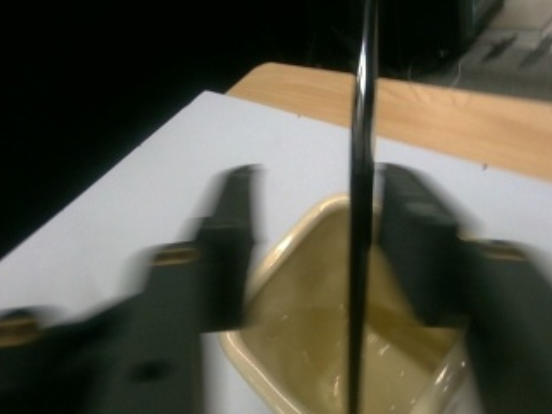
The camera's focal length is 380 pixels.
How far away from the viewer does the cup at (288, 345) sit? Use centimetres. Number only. 17.0
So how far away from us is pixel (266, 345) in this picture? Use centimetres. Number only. 15.3
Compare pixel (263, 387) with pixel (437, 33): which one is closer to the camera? pixel (263, 387)
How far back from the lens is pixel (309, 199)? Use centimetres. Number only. 31.8
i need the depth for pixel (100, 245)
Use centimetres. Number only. 40.2
